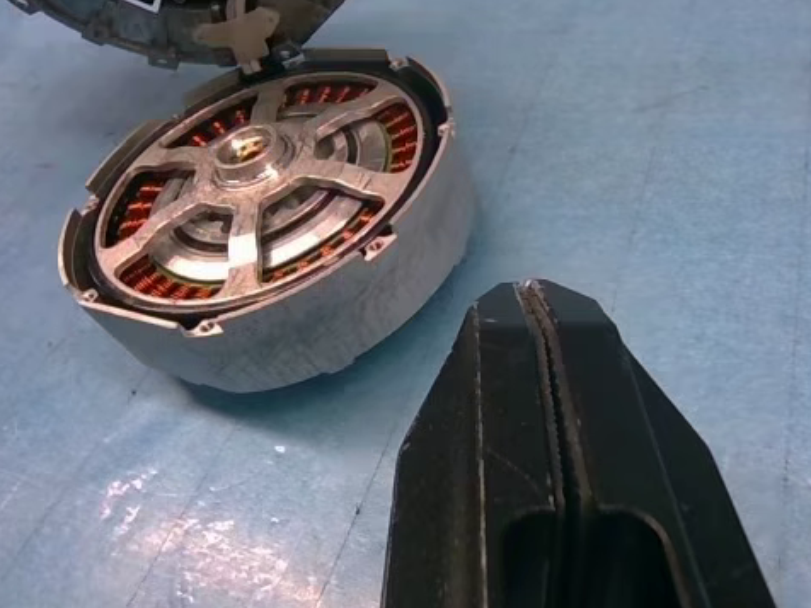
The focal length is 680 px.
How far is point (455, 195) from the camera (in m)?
0.14
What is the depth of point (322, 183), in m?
0.15
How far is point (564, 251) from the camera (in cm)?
16.2
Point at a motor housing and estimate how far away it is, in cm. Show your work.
Location: (360, 305)
Endpoints: (72, 295), (466, 163)
Apparent span = sqrt((466 - 72)^2 + (295 - 163)^2) = 416 px
Real span ≈ 8.8 cm
Depth = focal length * real span / apparent span = 680 * 8.8 / 416 = 14.4 cm
